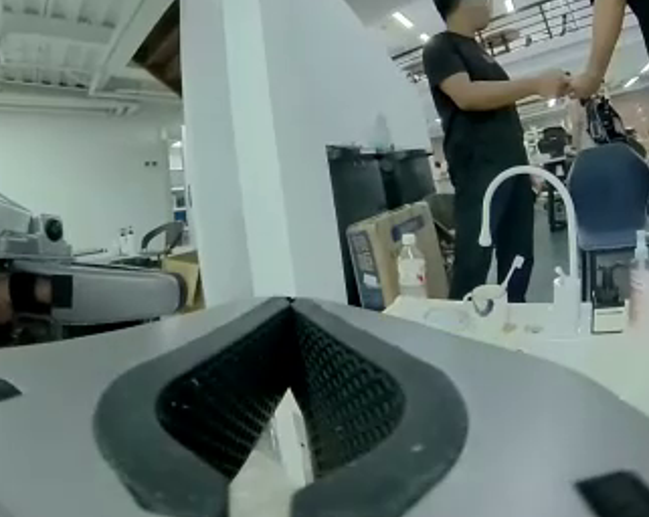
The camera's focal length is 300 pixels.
Pixel (332, 217) or the bottle seen at (409, 261): which one is farther away from the camera?
Pixel (332, 217).
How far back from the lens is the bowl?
There isn't a bowl in this view.
What's the range from the camera to the cup?
About 26.4 inches.
